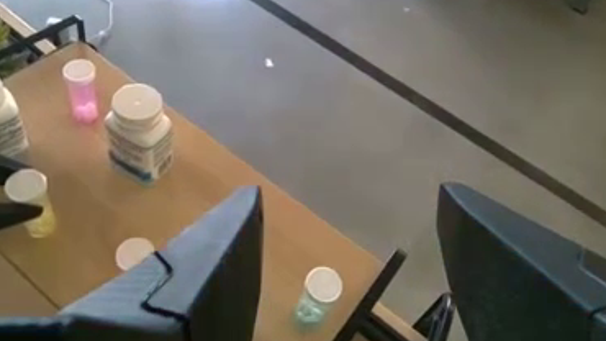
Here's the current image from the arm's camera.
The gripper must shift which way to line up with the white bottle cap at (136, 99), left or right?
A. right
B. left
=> B
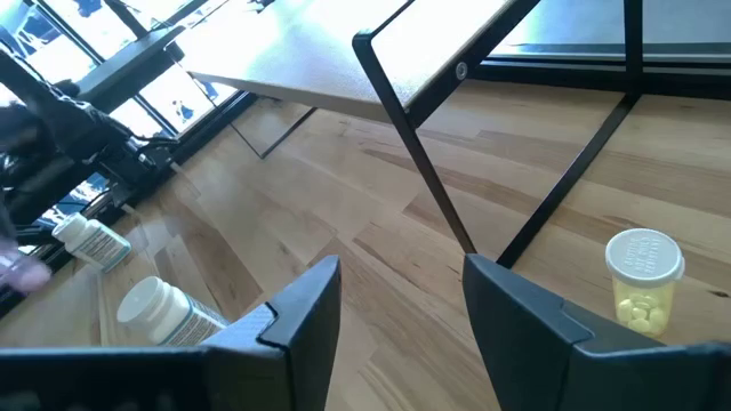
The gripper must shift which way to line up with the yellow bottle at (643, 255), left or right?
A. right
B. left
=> A
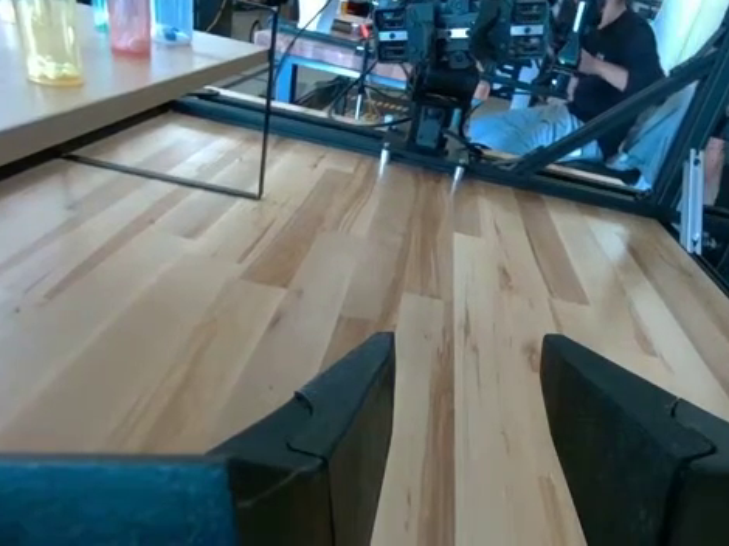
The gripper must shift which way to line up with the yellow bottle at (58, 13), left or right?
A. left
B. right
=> A
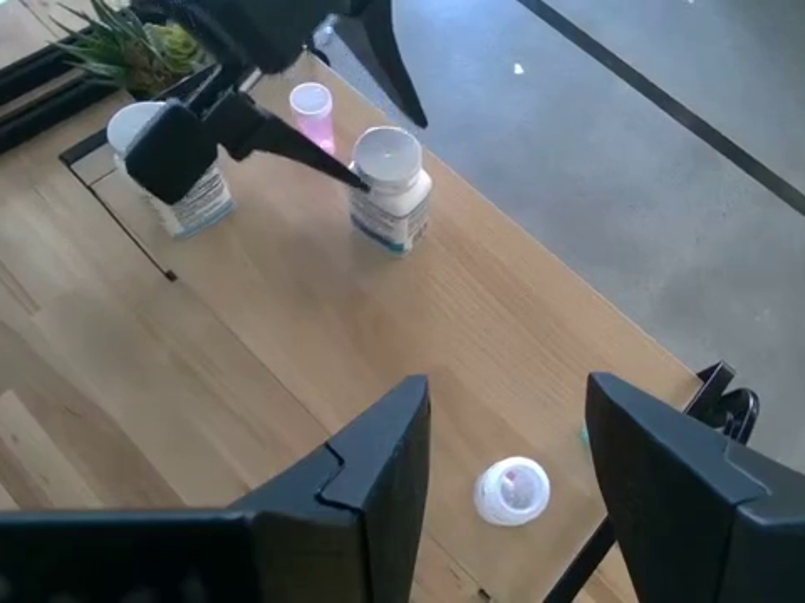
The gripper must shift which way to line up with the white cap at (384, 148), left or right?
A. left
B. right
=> A
